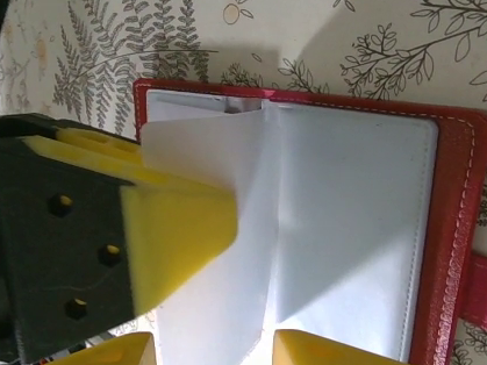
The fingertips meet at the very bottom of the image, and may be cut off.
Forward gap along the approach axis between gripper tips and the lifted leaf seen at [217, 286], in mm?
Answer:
55 mm.
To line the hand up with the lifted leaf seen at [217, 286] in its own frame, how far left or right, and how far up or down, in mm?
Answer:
Right 2 mm and down 26 mm.
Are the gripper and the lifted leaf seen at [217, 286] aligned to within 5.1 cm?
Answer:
Yep.
